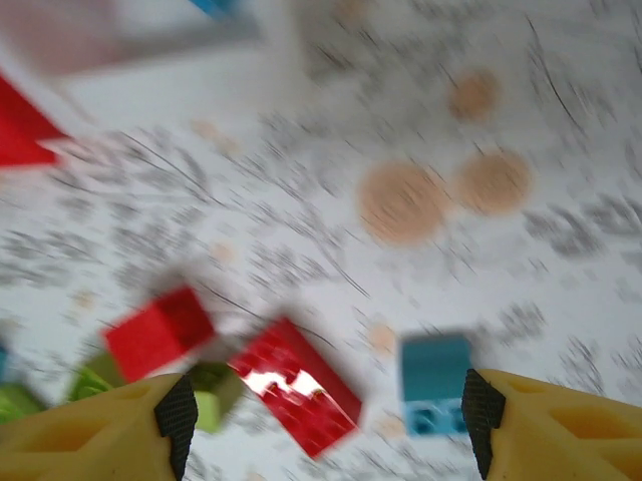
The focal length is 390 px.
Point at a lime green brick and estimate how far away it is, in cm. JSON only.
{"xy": [217, 385], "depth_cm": 19.2}
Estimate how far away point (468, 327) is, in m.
0.18
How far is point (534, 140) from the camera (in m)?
0.16
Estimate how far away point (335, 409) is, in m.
0.18
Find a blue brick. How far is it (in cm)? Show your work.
Location: (435, 363)
Opposite edges: (435, 336), (439, 434)
Span in pixels = sqrt((439 - 435)^2 + (434 - 336)^2) = 98 px
Physical span ≈ 4.2 cm
Depth = focal length * physical span / span in pixels = 390 * 4.2 / 98 = 16.7 cm
